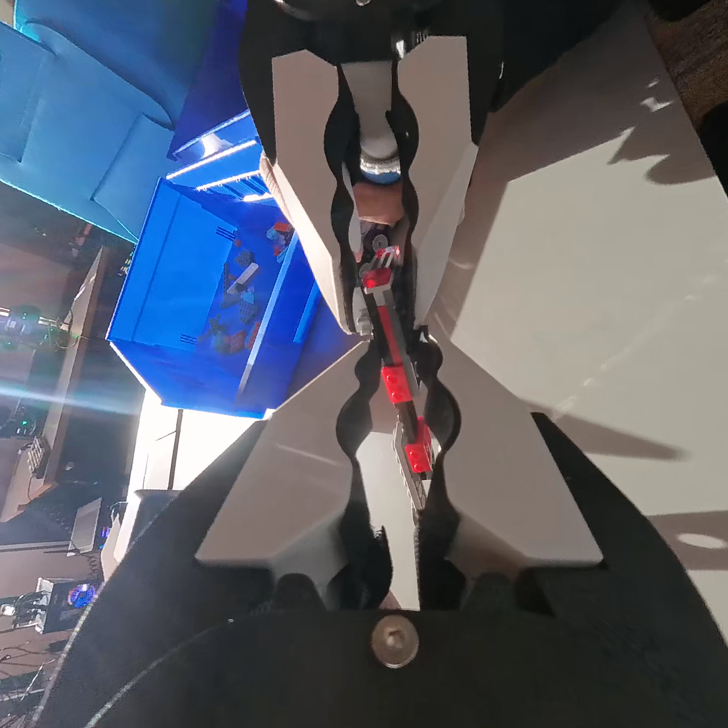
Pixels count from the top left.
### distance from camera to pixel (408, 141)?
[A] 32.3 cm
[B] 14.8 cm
B

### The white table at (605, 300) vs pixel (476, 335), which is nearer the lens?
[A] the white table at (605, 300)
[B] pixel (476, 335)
A

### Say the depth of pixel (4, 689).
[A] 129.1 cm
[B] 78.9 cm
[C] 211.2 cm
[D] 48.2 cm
C

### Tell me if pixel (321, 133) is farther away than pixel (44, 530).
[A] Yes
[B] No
B

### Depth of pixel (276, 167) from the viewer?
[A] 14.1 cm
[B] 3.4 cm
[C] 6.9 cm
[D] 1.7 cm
A

